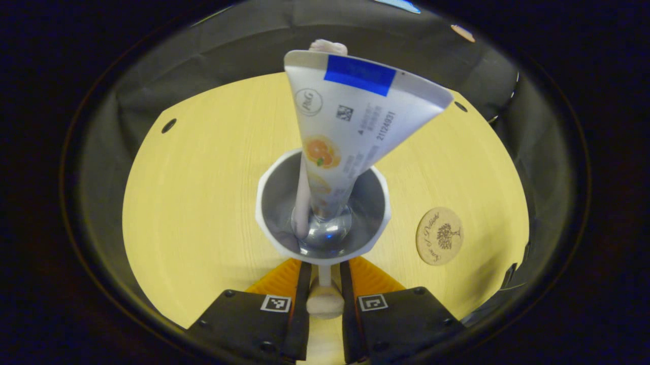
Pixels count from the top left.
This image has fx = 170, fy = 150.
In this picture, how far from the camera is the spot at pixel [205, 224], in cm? Depth: 17.3 centimetres.
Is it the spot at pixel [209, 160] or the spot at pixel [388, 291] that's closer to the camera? The spot at pixel [388, 291] is in front.
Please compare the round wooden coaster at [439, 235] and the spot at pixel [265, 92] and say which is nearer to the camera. That's the round wooden coaster at [439, 235].
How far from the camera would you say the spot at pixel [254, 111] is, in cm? The depth is 24.6 centimetres.
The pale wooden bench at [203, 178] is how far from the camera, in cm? I'd say 19.7 centimetres.
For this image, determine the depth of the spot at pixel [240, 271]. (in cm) I'd say 15.5 centimetres.
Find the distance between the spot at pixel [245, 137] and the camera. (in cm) Maybe 22.3 centimetres.
